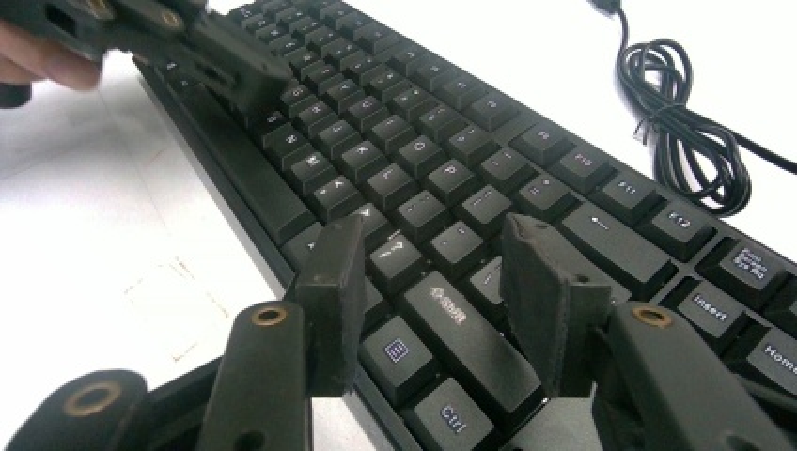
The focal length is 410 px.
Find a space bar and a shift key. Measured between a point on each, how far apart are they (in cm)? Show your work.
Space bar: at (282, 215), depth: about 15.4 cm
Shift key: at (455, 331), depth: about 12.0 cm
Difference across the image: about 7.0 cm
Depth difference = 15.4 - 12.0 = 3.4 cm
Total distance = sqrt(difference across the image^2 + depth difference^2) = sqrt(7.0^2 + 3.4^2) = 7.8 cm
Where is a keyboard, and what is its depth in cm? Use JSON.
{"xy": [393, 143], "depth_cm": 17.1}
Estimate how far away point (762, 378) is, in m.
0.105
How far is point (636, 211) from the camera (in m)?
0.139
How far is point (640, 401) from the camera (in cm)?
5.6
